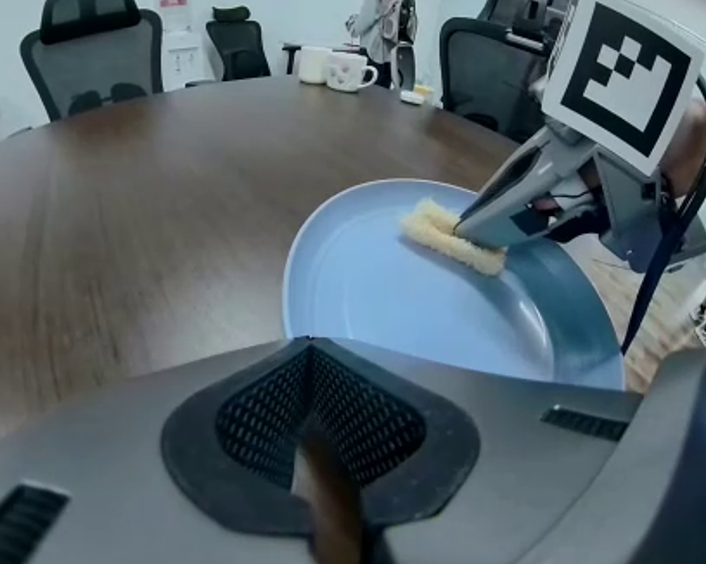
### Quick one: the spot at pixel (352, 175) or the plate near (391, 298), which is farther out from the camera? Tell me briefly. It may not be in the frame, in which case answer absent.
Probably the spot at pixel (352, 175).

